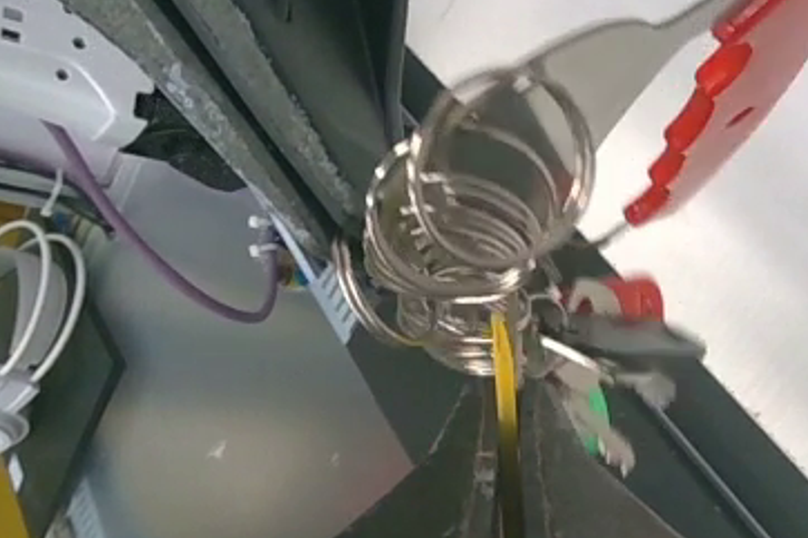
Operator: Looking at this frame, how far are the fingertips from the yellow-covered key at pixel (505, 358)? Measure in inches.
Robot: approx. 0.4 inches
